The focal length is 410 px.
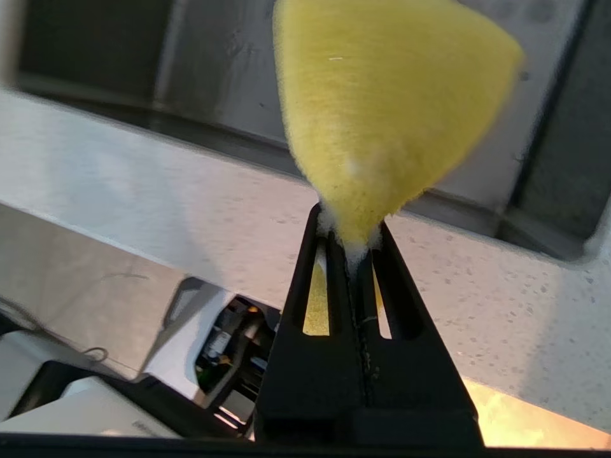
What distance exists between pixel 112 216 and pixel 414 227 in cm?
24.3

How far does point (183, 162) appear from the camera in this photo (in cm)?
31.9

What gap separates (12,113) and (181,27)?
0.253 metres

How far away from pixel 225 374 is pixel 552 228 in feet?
2.951

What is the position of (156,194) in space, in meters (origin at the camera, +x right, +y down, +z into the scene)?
(-0.119, -0.027, 0.327)

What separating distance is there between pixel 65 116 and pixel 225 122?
0.665 ft

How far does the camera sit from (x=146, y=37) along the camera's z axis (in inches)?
19.28

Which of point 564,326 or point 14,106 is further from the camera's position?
point 14,106

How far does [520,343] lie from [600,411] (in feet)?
0.216

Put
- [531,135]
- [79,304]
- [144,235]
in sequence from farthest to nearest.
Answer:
[79,304] > [531,135] > [144,235]

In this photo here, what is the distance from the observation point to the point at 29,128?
356 millimetres

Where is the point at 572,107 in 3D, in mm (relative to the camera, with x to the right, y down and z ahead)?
(245, -112, 374)

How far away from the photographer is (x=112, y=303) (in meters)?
1.380

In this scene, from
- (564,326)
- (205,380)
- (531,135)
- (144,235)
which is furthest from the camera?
(205,380)

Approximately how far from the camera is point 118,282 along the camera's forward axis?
1374 mm

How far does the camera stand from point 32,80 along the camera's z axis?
0.379 metres

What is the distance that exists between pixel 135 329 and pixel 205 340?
44.2 centimetres

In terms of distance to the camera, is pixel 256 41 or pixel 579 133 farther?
pixel 256 41

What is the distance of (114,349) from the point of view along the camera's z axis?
1375 millimetres

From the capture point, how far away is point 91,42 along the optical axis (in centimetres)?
42.3

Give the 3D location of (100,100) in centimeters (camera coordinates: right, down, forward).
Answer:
(-22.4, -14.1, 44.5)

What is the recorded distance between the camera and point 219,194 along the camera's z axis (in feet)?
1.030

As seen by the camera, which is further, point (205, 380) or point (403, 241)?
point (205, 380)
